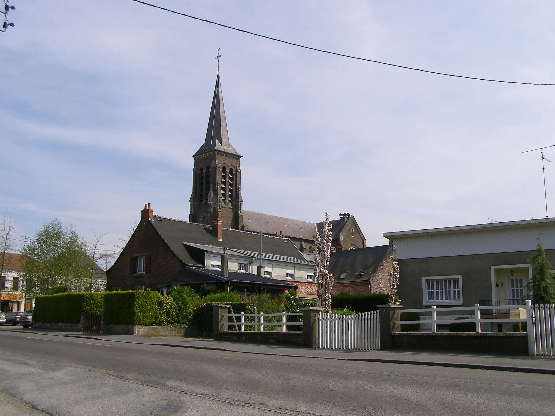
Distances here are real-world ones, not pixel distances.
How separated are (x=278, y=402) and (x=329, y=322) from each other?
33.9 ft

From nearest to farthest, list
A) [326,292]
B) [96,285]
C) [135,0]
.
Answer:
1. [135,0]
2. [326,292]
3. [96,285]

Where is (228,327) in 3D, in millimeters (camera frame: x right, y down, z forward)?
(-2244, 5465, 24562)

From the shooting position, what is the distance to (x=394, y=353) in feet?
48.5

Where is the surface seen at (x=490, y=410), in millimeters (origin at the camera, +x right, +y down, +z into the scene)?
(2729, 2597, 6863)

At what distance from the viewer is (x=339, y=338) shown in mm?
17438

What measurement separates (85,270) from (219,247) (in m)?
15.6

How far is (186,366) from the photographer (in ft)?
39.4

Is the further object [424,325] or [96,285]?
[96,285]

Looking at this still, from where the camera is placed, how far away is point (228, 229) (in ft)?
169

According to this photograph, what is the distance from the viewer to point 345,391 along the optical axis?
841 cm

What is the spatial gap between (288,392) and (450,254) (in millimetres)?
20115

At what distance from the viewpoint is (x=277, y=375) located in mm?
10398

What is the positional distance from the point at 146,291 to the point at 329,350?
12969mm

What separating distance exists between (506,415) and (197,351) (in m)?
11.7

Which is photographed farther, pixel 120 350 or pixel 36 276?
pixel 36 276

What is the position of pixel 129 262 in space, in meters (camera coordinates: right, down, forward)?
(-12.47, 4.57, 45.06)

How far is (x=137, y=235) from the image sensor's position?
146ft

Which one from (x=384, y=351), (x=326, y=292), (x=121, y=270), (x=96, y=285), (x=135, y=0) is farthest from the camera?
(x=96, y=285)

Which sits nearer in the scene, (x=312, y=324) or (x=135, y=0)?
(x=135, y=0)

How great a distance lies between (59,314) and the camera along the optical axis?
3291 centimetres

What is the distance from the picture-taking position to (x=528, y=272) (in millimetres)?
25203

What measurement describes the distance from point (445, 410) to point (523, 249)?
66.6 ft
